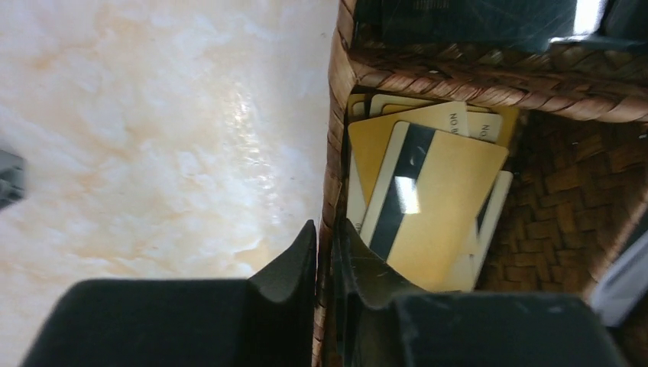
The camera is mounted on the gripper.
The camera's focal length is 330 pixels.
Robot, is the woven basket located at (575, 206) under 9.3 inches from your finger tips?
Yes
